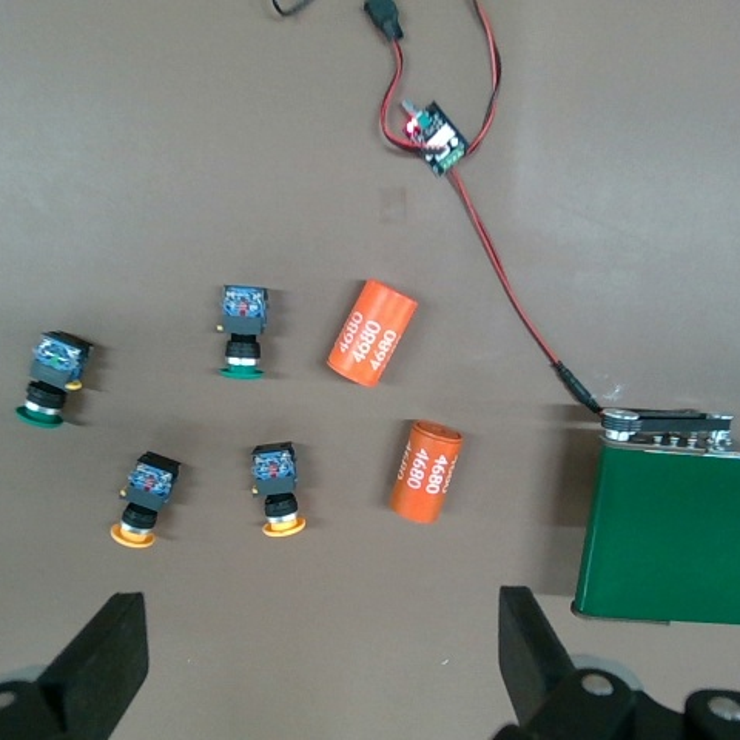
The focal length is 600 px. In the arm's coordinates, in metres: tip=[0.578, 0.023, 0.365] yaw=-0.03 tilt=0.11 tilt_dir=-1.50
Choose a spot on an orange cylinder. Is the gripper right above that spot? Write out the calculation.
Orange cylinder: pixel (381, 315)
Going straight down, the gripper lands at: (346, 371)
Offset right in the image ≈ 0.029 m
Offset up in the image ≈ 0.046 m
Image right, in the arm's axes = (cos(yaw), sin(yaw)) = (cos(-0.03), sin(-0.03)) = (1.000, -0.030)
Image up, in the arm's axes = (-sin(yaw), cos(yaw)) = (0.030, 1.000)
Move = offset right × image right + offset up × image up = 0.029 × (1.000, -0.030) + 0.046 × (0.030, 1.000) = (0.030, 0.045) m
Target = tip + move = (0.578, 0.023) + (0.030, 0.045) = (0.608, 0.068) m
Length of the move = √(0.030² + 0.045²) = 0.054 m
Lined up (within 0.02 m)? 0.054 ≥ 0.02, so no
